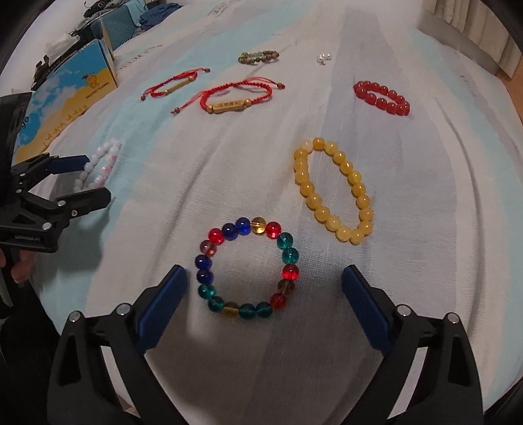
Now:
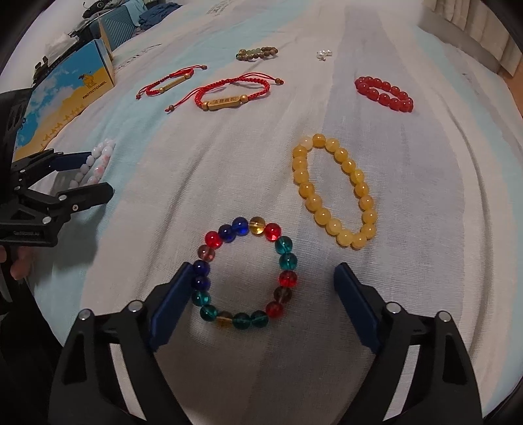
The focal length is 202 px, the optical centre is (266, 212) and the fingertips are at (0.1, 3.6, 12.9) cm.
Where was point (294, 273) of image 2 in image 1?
[296, 267]
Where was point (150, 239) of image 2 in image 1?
[158, 236]
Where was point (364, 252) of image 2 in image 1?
[362, 247]
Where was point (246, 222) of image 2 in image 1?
[248, 222]
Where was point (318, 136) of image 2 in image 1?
[318, 139]
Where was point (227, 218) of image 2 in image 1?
[232, 216]
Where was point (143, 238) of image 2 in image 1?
[150, 236]
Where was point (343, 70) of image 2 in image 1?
[342, 75]
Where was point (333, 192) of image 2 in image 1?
[332, 191]
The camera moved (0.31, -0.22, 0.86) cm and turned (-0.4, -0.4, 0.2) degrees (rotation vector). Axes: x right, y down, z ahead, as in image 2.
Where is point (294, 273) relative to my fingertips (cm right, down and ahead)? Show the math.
Match in image 1: (296, 267)
Lens distortion: small
With the camera's turn undone = (296, 267) rotated by (0.4, 0.4, -0.2) degrees = (298, 265)
Shift in y = 265 − 273 = -8 px, too small to triangulate
Depth by eye ≈ 10.5 cm
Right of the camera = (x − centre x) × depth ÷ focal length = (294 − 266) × 10.5 ÷ 202 = 1.5 cm
Down from the camera = (y − centre y) × depth ÷ focal length = (273 − 212) × 10.5 ÷ 202 = 3.2 cm
Offset = (right, down, depth) − fingertips = (1.5, 3.2, 10.5) − (0.1, 3.6, 12.9) = (1.4, -0.4, -2.4) cm
Between the fingers? yes
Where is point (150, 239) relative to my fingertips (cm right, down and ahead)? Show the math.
Match in image 1: (158, 236)
Lens distortion: too large to triangulate
Depth by eye ≈ 11.8 cm
Right of the camera ≈ -7.8 cm
Down from the camera ≈ 1.8 cm
Offset = (right, down, depth) − fingertips = (-7.8, 1.8, 11.8) − (0.1, 3.6, 12.9) = (-7.9, -1.8, -1.1) cm
Between the fingers? no
